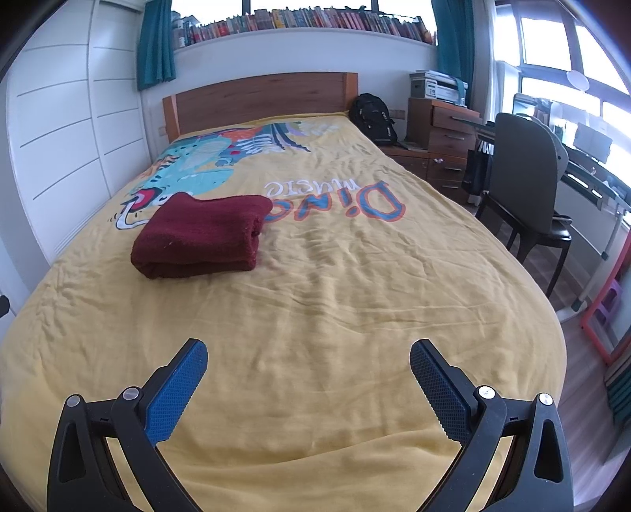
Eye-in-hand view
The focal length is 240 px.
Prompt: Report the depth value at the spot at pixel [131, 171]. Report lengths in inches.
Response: 57.1 inches or so.

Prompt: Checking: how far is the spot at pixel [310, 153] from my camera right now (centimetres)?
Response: Its depth is about 102.7 centimetres.

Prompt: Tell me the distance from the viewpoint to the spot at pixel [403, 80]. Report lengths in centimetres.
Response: 147.2 centimetres, roughly.

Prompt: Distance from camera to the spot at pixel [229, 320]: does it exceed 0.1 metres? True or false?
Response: True

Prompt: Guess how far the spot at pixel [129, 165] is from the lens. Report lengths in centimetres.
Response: Looks like 140.0 centimetres.

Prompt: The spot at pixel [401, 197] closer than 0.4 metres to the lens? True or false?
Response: False

